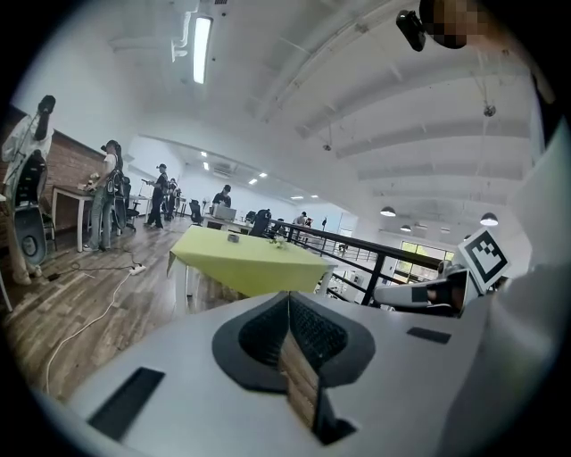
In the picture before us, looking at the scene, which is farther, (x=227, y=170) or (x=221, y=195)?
(x=227, y=170)

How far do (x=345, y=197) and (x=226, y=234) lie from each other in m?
4.669

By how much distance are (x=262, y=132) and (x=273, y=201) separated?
377.7cm

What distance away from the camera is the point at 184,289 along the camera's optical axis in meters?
0.540

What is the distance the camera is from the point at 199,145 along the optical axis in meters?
2.360

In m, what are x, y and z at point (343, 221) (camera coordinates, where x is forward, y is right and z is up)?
(5.735, 2.515, 0.231)

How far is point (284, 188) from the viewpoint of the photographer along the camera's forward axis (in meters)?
6.463

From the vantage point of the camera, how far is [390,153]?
306.0 centimetres

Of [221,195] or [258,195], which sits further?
[258,195]

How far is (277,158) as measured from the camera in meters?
3.279

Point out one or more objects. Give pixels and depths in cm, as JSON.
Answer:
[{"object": "tabletop", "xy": [254, 261], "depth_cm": 69.6}]

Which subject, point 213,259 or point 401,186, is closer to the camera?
point 213,259

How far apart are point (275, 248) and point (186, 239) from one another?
26.75 inches

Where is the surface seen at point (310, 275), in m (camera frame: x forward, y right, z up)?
(0.933, 0.170, -0.350)

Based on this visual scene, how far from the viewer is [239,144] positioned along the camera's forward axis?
9.098ft

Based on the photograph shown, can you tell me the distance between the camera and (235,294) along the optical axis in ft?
4.876

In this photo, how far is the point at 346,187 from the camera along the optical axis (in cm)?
471.3

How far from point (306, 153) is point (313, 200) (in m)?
2.986
